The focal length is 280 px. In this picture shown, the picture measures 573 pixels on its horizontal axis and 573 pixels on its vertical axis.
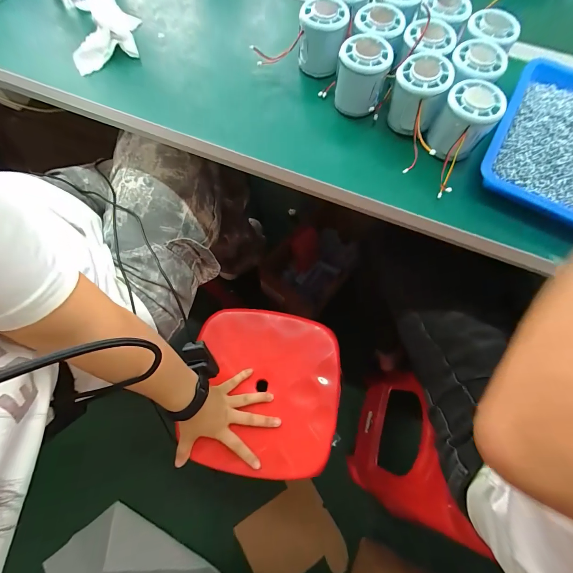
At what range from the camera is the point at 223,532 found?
79.6 centimetres

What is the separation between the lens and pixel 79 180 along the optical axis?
1.551ft

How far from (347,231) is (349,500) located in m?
0.856

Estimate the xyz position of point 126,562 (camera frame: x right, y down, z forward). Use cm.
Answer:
(-42.2, 72.8, 74.9)

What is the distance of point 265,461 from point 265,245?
1.856 feet

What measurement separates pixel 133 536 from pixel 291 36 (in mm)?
1182

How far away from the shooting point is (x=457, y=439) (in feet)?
1.295

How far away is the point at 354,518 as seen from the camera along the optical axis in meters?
0.816

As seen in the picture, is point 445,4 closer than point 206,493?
Yes

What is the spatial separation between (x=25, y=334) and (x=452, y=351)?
483mm

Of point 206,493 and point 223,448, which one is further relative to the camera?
point 206,493

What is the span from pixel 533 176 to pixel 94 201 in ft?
2.006

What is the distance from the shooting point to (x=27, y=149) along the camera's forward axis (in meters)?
0.549

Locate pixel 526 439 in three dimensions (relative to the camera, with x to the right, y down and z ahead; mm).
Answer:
(140, 89, 165)

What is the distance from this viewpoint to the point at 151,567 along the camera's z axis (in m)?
0.742

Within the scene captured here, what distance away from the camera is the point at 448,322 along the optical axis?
16.38 inches

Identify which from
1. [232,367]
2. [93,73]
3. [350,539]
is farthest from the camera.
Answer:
[350,539]

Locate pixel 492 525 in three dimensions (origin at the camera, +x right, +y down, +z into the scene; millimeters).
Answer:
(247, 287, 340)

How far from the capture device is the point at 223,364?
20.09 inches

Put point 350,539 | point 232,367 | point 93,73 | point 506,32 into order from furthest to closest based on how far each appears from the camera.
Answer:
point 350,539 → point 232,367 → point 93,73 → point 506,32

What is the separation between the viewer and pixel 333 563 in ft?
2.537
